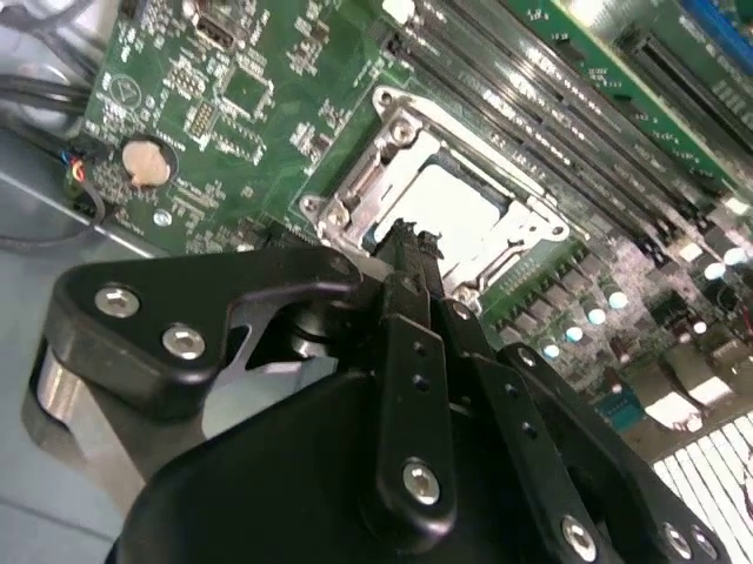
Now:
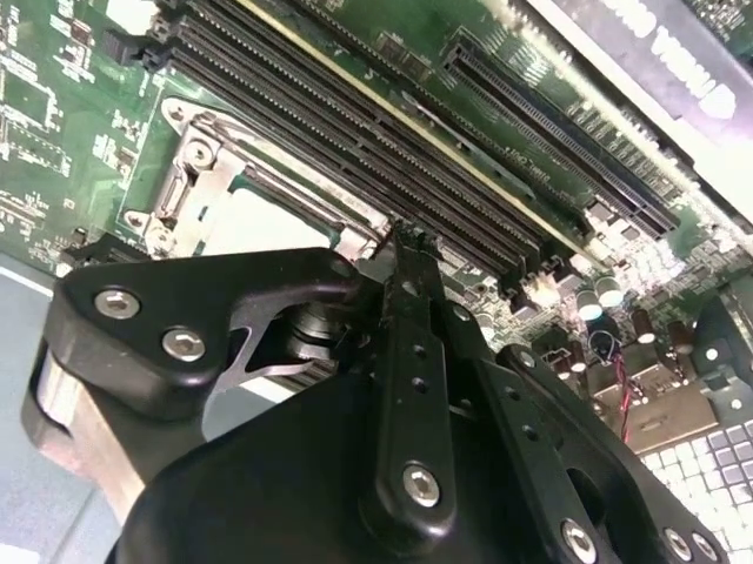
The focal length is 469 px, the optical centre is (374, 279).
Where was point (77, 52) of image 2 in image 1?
[309, 49]
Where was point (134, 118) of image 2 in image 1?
[341, 106]
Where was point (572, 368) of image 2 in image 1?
[694, 329]
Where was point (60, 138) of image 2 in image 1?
[263, 127]
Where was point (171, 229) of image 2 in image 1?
[349, 210]
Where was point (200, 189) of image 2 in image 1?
[392, 168]
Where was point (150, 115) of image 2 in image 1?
[356, 103]
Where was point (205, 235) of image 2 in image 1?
[382, 214]
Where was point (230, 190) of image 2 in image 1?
[420, 169]
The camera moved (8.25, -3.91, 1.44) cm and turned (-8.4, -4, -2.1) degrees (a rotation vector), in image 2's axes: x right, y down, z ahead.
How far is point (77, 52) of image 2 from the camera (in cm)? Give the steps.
Same point in image 1: (309, 49)
Lens distortion: small
With the camera's turn undone = (309, 49) rotated by (8.4, 4, 2.1) degrees = (348, -43)
Disparity in x = 348 - 77 = 271 px
Pixels from centre = 348 - 374 = -26 px
Depth = (focal length × move right - pixels from centre × move ahead) / disparity = (469 × 8.25 - (-26) × 1.44) / 271 = (3869.25 - (-37.44)) / 271 = 3906.69 / 271 = 14.4 cm
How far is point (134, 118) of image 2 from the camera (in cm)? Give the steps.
Same point in image 1: (341, 106)
Lens distortion: small
With the camera's turn undone = (341, 106) rotated by (8.4, 4, 2.1) degrees = (381, 23)
Disparity in x = 381 - 134 = 247 px
Pixels from centre = 381 - 374 = 7 px
Depth = (focal length × move right - pixels from centre × move ahead) / disparity = (469 × 8.25 - 7 × 1.44) / 247 = (3869.25 - 10.08) / 247 = 3859.17 / 247 = 15.6 cm
